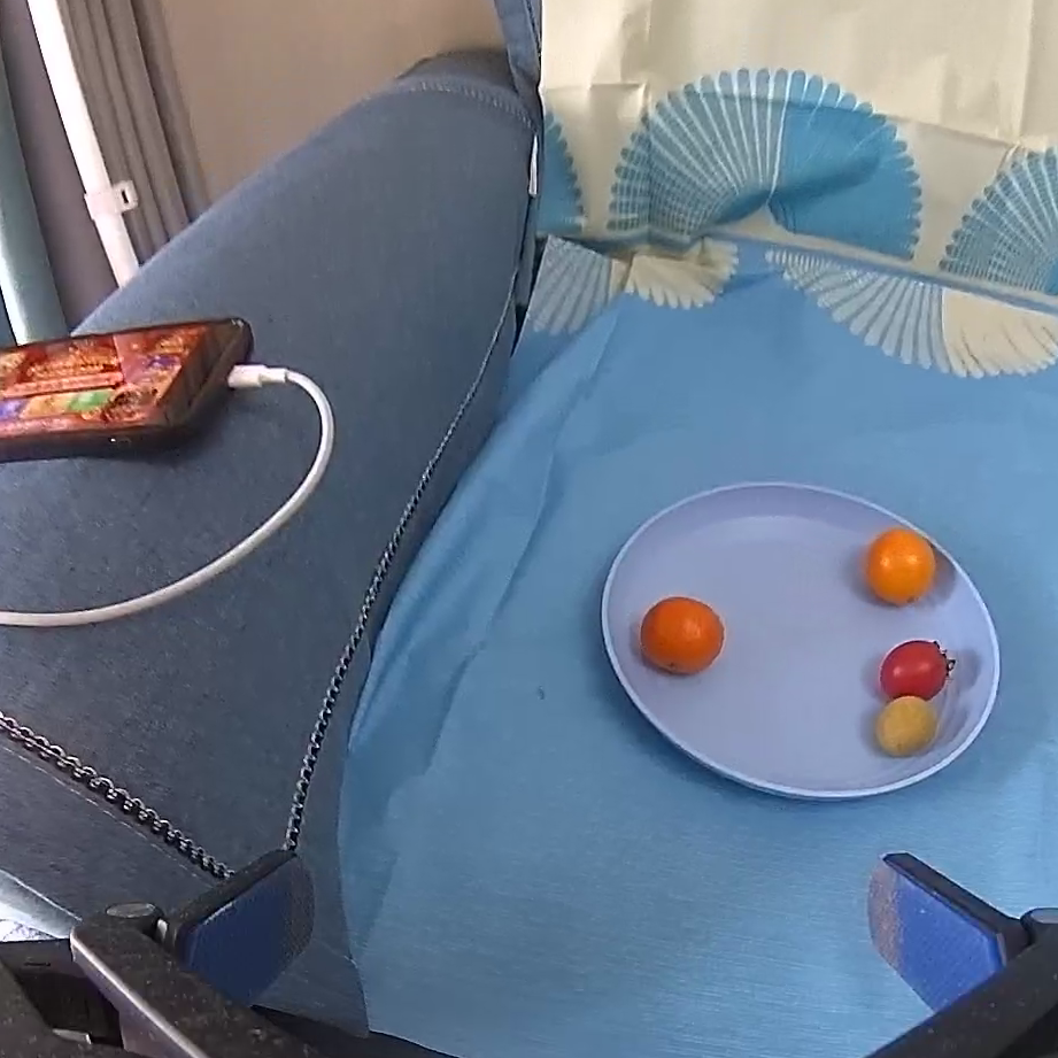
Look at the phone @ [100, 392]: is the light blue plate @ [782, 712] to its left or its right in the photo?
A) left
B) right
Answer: B
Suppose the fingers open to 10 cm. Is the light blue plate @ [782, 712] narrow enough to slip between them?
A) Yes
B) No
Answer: B
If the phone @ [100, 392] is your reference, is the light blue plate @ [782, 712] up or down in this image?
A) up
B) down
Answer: B
